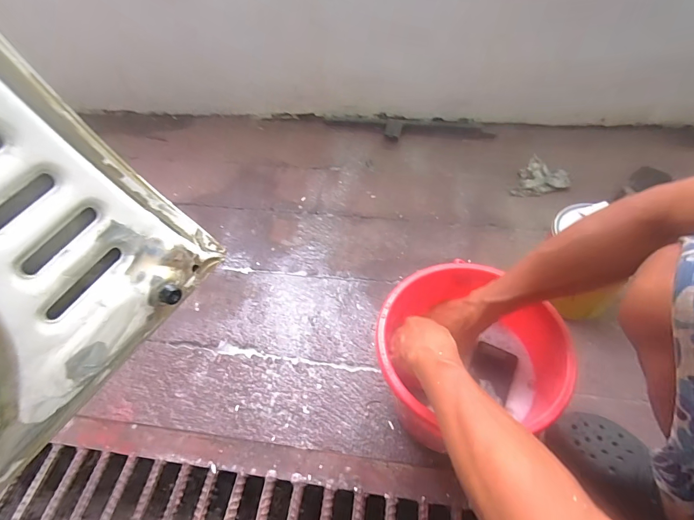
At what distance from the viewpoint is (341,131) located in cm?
118.7

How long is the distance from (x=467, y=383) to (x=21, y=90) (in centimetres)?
39.7

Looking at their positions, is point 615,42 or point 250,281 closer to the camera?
point 250,281

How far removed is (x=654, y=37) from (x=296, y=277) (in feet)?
3.920

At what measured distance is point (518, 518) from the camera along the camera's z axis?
0.241 metres

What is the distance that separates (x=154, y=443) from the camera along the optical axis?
62.1cm

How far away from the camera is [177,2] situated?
39.67 inches

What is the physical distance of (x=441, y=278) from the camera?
0.561 metres

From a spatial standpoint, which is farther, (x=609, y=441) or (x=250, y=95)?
(x=250, y=95)

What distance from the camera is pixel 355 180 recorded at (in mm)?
1044

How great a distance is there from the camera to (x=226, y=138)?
1197mm

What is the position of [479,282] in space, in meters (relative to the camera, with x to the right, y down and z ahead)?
(0.200, 0.034, 0.551)

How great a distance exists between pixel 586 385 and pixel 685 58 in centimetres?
103.4

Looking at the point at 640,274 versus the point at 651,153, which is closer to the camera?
the point at 640,274

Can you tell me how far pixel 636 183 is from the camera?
93.1 cm

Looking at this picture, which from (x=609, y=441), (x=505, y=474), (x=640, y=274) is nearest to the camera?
(x=505, y=474)

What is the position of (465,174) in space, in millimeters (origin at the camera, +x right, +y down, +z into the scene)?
(339, -245, 1039)

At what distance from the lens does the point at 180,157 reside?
3.796ft

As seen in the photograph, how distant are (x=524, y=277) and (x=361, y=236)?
505mm

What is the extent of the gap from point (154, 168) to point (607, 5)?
1.430 m

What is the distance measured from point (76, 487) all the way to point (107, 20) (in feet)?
3.881

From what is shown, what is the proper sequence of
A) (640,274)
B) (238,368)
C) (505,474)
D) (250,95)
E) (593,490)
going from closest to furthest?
(505,474)
(640,274)
(593,490)
(238,368)
(250,95)

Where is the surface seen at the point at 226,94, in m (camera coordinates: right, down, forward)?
(-0.416, -0.575, 1.258)
